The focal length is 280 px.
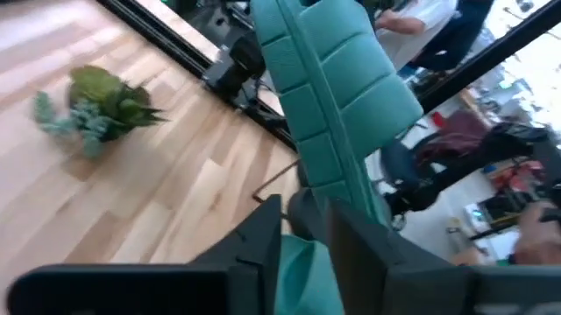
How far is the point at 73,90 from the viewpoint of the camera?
1.284 ft

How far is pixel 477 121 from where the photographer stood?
213.1cm

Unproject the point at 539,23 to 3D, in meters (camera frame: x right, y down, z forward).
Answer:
(0.472, -0.251, 0.516)

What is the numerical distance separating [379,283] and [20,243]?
41.4 cm

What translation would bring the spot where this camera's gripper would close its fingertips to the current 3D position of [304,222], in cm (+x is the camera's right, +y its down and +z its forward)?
(1.9, 6.3, 26.2)

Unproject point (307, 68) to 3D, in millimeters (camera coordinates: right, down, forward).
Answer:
(13, -46, 144)

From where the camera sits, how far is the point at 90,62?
0.513 metres

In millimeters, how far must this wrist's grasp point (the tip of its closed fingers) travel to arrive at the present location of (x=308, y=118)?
53

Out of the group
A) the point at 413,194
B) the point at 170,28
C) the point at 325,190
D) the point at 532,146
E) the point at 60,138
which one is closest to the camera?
the point at 325,190

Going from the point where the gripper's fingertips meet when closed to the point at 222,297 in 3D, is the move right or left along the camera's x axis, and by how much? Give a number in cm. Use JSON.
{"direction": "left", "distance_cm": 1.8}

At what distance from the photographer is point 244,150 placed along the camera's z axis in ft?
2.165

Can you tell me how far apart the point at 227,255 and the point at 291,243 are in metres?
0.293

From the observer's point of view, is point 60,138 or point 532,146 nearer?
point 60,138

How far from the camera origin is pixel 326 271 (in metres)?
0.311

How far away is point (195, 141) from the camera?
0.575 m

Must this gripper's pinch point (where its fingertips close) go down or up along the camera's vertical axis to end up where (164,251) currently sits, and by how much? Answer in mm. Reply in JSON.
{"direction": "down", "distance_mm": 116}

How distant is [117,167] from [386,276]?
1.548 ft

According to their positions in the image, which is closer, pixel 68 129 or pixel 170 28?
pixel 68 129

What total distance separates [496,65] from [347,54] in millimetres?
602

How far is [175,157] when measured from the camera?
52.1 centimetres

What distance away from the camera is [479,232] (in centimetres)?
337.8

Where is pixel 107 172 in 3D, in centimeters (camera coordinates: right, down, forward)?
(-26.4, 2.0, 42.5)

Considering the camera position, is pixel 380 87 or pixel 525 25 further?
pixel 525 25

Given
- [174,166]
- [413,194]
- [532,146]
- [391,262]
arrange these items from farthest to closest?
1. [413,194]
2. [532,146]
3. [174,166]
4. [391,262]

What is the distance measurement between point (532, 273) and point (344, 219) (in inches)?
1.98

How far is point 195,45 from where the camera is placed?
0.746 m

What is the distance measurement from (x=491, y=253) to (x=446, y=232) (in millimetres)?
529
